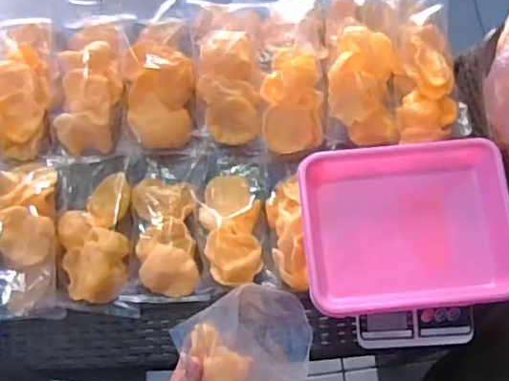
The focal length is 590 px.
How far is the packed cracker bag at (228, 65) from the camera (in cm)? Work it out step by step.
Opposite edges: (227, 5), (231, 146)
Physical size ≈ 17.0 cm
Size in the image = √((231 - 227)² + (146 - 5)²) = 141 px
Depth = focal length · physical size / size in the image = 590 · 17.0 / 141 = 71.1 cm
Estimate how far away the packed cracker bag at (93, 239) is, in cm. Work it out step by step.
Opposite edges: (92, 159), (95, 306)
Physical size ≈ 17.1 cm
Size in the image = √((95 - 92)² + (306 - 159)²) = 147 px
Depth = focal length · physical size / size in the image = 590 · 17.1 / 147 = 68.6 cm
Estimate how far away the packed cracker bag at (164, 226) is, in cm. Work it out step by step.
Opposite edges: (163, 153), (164, 302)
Physical size ≈ 17.4 cm
Size in the image = √((164 - 163)² + (302 - 153)²) = 149 px
Depth = focal length · physical size / size in the image = 590 · 17.4 / 149 = 68.9 cm
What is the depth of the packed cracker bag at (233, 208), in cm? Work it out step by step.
Opposite edges: (225, 147), (232, 287)
Physical size ≈ 16.4 cm
Size in the image = √((232 - 225)² + (287 - 147)²) = 140 px
Depth = focal length · physical size / size in the image = 590 · 16.4 / 140 = 69.1 cm
